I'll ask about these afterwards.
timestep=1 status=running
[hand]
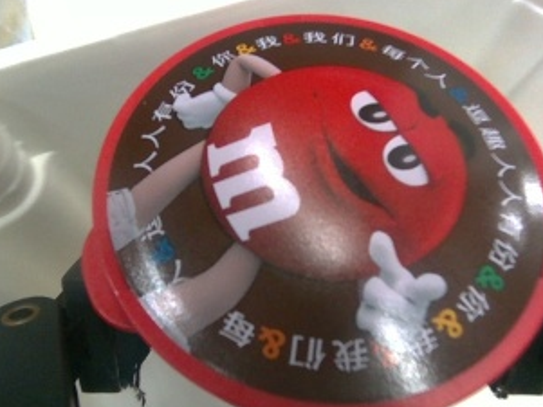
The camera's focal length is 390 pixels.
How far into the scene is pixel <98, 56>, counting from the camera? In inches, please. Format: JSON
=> {"result_in": 3.0}
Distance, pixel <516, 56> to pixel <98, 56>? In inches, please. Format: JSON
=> {"result_in": 5.4}
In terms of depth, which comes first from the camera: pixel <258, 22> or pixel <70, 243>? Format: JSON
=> {"result": "pixel <258, 22>"}
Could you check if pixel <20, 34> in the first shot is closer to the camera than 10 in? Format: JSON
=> {"result": true}
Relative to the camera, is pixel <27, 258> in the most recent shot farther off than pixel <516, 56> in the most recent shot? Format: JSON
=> {"result": false}
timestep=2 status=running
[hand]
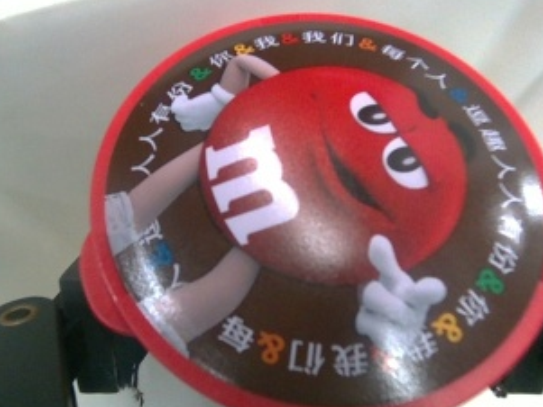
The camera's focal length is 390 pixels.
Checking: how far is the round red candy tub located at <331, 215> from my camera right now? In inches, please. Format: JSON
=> {"result_in": 1.9}
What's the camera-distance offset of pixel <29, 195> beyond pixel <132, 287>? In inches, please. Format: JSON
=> {"result_in": 1.8}
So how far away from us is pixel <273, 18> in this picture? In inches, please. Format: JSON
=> {"result_in": 2.5}
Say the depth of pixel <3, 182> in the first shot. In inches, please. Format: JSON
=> {"result_in": 3.0}
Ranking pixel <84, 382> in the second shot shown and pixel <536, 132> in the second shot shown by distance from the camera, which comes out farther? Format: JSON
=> {"result": "pixel <536, 132> in the second shot shown"}
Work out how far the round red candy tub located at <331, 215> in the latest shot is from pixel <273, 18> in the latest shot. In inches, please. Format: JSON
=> {"result_in": 1.4}
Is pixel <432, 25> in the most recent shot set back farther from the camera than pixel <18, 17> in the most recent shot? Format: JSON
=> {"result": true}
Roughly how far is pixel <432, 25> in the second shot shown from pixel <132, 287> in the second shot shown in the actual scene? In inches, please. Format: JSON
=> {"result_in": 4.0}
